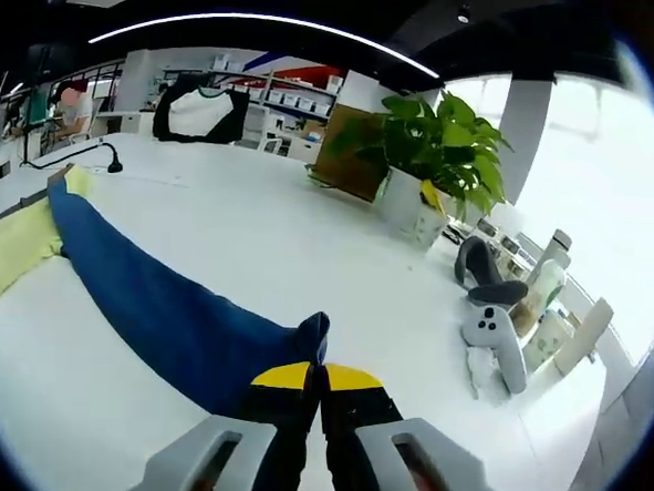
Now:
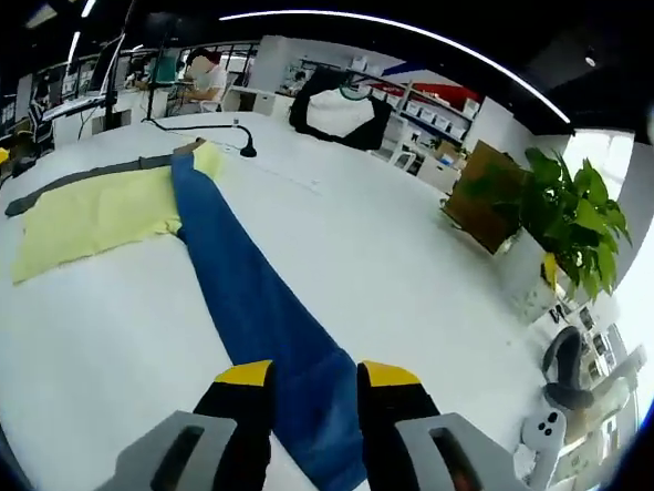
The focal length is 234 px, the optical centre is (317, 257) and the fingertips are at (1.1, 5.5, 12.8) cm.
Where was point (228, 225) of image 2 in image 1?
[106, 233]
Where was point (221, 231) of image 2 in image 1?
[100, 239]
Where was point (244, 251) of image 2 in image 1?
[123, 251]
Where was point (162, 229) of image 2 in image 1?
[47, 253]
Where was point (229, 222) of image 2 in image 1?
[106, 230]
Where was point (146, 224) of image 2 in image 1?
[34, 253]
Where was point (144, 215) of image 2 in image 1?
[31, 246]
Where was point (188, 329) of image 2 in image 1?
[88, 337]
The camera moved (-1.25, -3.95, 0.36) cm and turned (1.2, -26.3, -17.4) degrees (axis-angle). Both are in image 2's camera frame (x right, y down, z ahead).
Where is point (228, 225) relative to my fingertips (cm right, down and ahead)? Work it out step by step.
In image 1: (106, 233)
Lens distortion: too large to triangulate
Depth by eye ≈ 25.2 cm
Right of the camera ≈ -10.1 cm
Down from the camera ≈ -3.6 cm
From the fingertips = (right, down, depth) - fingertips = (-10.1, -3.6, 25.2) - (1.1, 5.5, 12.8) = (-11.2, -9.1, 12.4) cm
If I closed now, would that point be between the fingertips? no
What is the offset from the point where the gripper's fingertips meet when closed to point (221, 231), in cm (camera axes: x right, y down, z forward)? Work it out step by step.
In image 1: (100, 239)
Lens distortion: too large to triangulate
Depth by eye ≈ 24.4 cm
Right of the camera ≈ -10.6 cm
Down from the camera ≈ -2.9 cm
From the fingertips = (right, down, depth) - fingertips = (-10.6, -2.9, 24.4) - (1.1, 5.5, 12.8) = (-11.7, -8.4, 11.6) cm
If I closed now, would that point be between the fingertips? no
